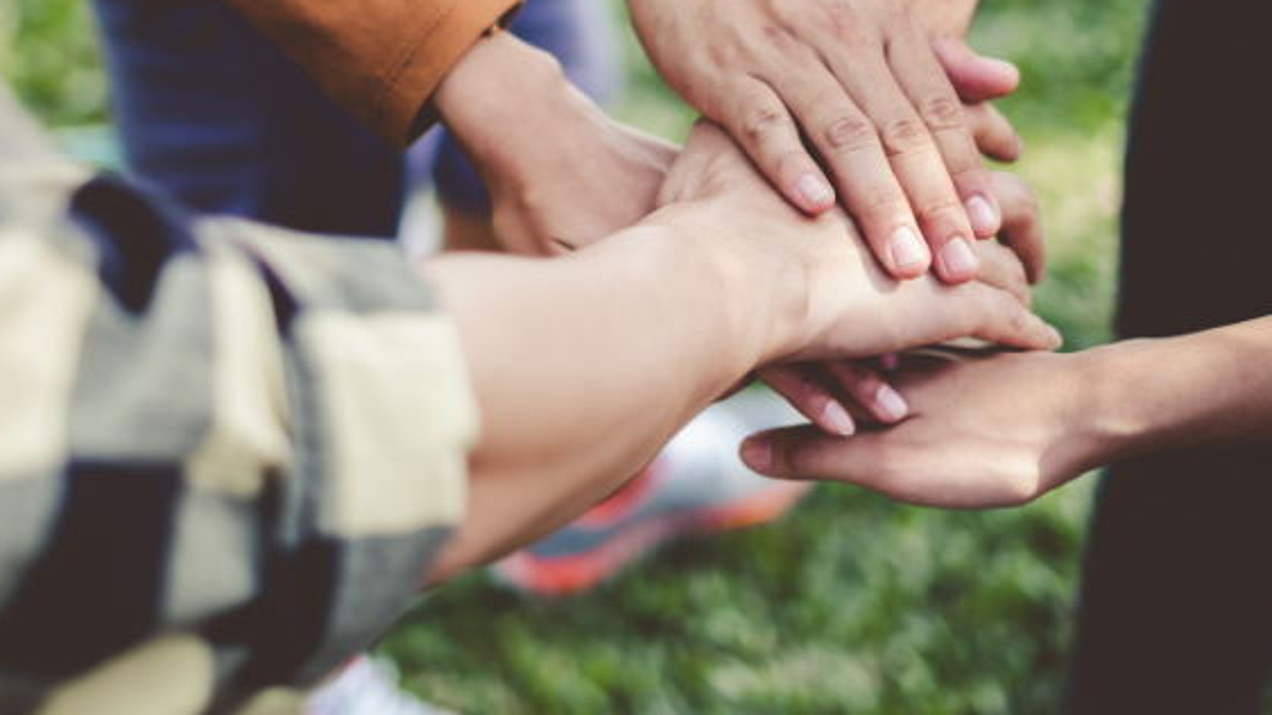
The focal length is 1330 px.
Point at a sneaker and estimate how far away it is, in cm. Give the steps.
Location: (666, 501)
Edges: (517, 587), (802, 419)
Apparent span = sqrt((802 - 517)^2 + (587 - 419)^2) = 331 px
Actual span ≈ 23.5 cm
Distance = focal length * actual span / apparent span = 1330 * 23.5 / 331 = 94.4 cm
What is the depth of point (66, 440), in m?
0.310
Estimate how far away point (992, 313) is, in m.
0.582
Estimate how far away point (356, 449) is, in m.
0.336
